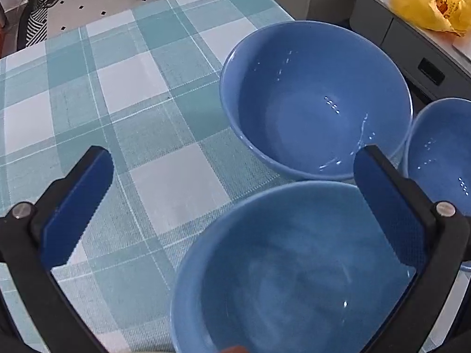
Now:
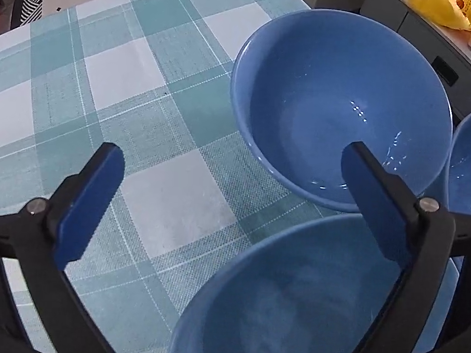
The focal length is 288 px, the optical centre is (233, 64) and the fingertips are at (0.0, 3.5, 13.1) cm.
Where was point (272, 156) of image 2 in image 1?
[260, 145]
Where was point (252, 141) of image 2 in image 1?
[242, 134]
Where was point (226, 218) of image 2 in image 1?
[222, 198]
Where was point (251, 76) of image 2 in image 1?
[237, 79]
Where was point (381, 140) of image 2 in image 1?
[354, 129]
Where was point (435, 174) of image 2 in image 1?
[394, 151]
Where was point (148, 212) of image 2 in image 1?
[155, 196]
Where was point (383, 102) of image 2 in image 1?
[354, 96]
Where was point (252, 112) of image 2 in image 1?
[240, 110]
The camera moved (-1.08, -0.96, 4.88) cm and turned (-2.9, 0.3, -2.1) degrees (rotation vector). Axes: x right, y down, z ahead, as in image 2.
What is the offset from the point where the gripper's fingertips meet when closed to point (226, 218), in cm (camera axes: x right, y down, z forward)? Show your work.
In image 1: (222, 198)
Lens distortion: too large to triangulate
Depth: about 20.3 cm
Right of the camera: about -0.6 cm
Down from the camera: about 12.1 cm
From the fingertips = (right, down, depth) - fingertips = (-0.6, 12.1, 20.3) - (0.0, 3.5, 13.1) = (-0.6, 8.6, 7.2) cm
Is that point where the fingertips would close? no
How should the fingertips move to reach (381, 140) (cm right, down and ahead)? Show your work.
In image 1: (354, 129)
Lens distortion: too large to triangulate
Depth: about 22.8 cm
Right of the camera: about 13.2 cm
Down from the camera: about 6.9 cm
From the fingertips = (right, down, depth) - fingertips = (13.2, 6.9, 22.8) - (0.0, 3.5, 13.1) = (13.2, 3.4, 9.7) cm
Is that point where the fingertips would close? no
